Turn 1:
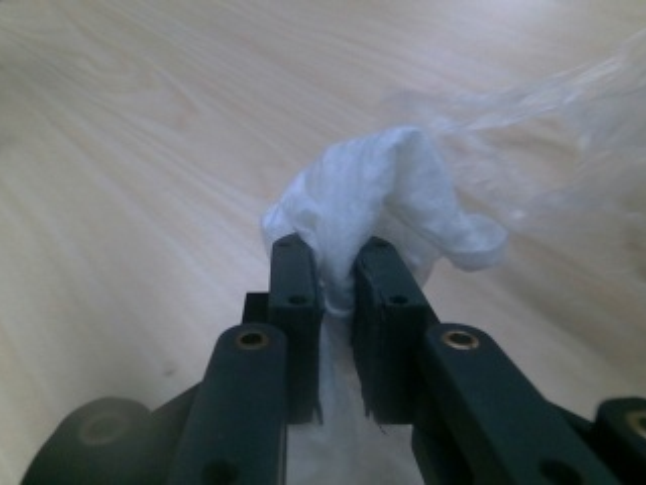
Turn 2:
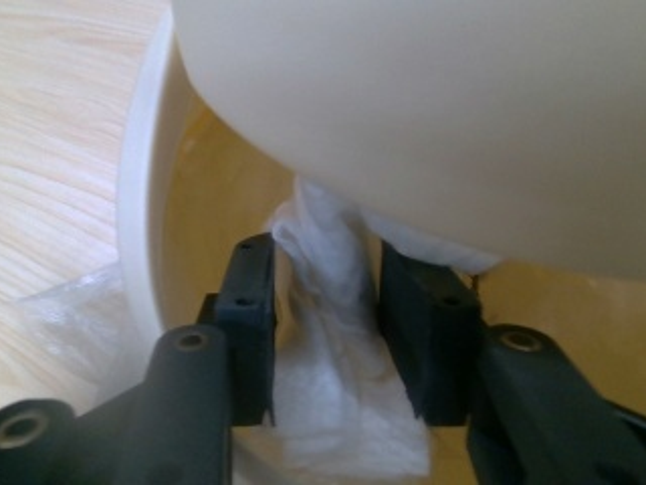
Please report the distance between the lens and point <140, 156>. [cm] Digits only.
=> 8.4
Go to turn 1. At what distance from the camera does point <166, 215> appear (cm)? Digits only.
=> 21.9
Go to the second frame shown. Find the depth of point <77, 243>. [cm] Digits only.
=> 25.2
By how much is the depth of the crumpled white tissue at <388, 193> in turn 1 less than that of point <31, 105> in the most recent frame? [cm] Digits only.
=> 20.4
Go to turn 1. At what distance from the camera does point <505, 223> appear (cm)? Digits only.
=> 20.6
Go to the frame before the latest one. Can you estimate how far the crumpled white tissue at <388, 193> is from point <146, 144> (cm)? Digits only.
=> 19.7
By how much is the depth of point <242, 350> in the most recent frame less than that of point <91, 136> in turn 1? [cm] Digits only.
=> 18.4
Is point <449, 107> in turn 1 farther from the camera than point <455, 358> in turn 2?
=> yes
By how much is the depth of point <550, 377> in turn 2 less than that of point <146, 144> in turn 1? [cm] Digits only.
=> 18.7
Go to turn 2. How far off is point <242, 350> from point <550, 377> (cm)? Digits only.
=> 4.6
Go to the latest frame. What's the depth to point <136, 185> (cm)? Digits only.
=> 8.4
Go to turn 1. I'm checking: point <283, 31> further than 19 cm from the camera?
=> yes
